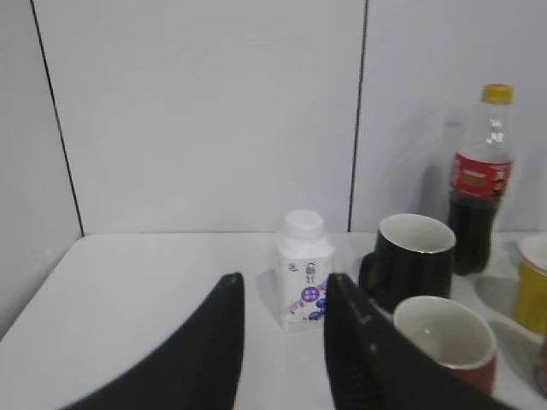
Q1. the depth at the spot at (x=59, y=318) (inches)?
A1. It's 18.1 inches away.

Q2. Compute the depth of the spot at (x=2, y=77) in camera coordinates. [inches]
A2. I'd estimate 17.7 inches.

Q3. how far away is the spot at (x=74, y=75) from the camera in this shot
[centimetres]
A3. I'd estimate 52.9 centimetres.

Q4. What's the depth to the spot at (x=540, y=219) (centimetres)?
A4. Looks like 62.4 centimetres.

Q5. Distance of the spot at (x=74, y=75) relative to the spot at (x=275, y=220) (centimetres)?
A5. Best guess: 32.5 centimetres.

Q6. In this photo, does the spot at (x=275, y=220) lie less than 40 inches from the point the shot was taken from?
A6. Yep.

